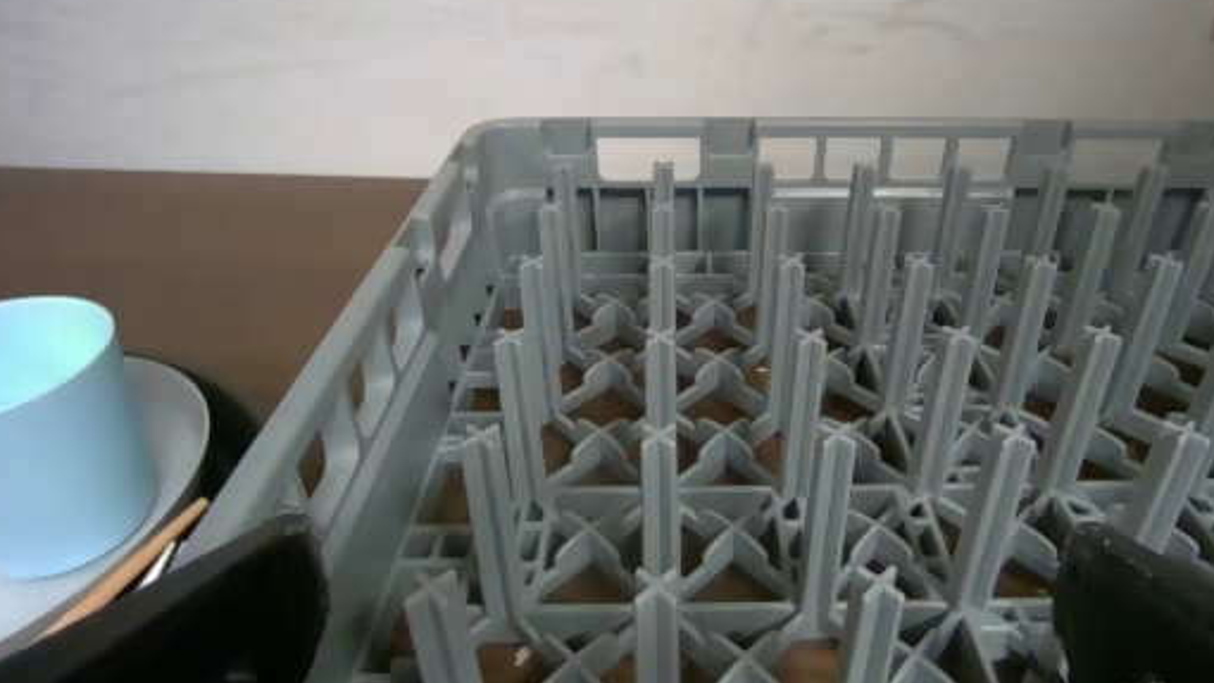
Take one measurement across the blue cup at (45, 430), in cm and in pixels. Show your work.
Physical size ~ 10.0 cm
Endpoints: (45, 298), (45, 574)
Apparent size = 574 - 298 = 276 px
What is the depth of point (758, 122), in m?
0.465
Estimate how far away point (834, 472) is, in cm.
23.9
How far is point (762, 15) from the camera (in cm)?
56.4
